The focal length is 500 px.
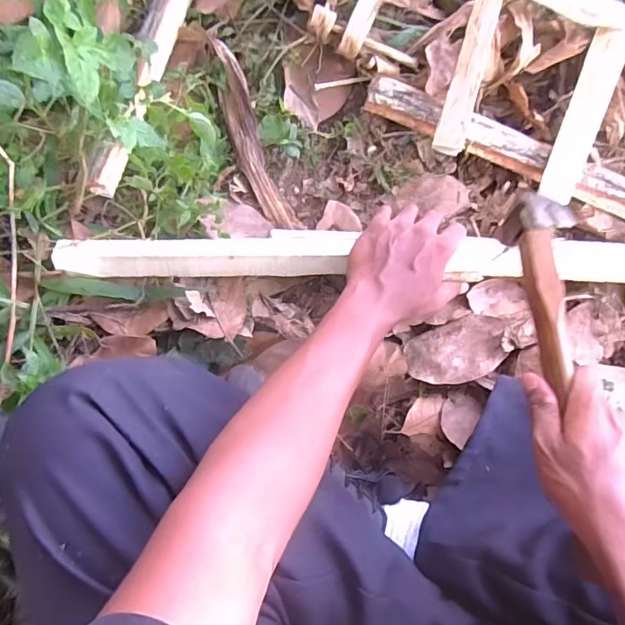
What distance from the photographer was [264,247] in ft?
1.634

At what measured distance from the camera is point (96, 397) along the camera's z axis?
303mm

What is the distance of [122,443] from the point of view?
0.995 feet

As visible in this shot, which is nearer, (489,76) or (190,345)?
(190,345)

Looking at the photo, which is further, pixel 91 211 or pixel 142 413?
pixel 91 211

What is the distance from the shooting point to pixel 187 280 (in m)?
0.504

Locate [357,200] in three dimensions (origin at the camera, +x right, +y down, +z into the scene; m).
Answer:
(0.050, -0.124, 0.558)

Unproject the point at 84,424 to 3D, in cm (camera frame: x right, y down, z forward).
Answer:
(-13.4, 6.6, 29.6)

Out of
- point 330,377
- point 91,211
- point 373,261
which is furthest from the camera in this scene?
point 91,211

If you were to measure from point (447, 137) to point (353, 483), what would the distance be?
348mm

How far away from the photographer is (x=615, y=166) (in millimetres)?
558

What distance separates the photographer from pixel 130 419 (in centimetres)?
31.2

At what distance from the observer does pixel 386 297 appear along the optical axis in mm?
434

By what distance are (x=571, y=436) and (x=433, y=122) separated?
35.3 cm

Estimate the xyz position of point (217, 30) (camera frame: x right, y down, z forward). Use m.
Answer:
(-0.101, -0.301, 0.538)

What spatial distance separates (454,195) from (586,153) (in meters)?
0.136

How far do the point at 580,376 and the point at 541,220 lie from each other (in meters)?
0.115

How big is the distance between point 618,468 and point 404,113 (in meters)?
0.392

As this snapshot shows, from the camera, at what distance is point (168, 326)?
0.491 meters

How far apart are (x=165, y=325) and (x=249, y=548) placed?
0.276m

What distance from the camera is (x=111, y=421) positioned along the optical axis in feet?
0.996

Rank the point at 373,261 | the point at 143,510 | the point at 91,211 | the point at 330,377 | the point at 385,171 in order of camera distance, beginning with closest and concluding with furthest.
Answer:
the point at 143,510 < the point at 330,377 < the point at 373,261 < the point at 91,211 < the point at 385,171
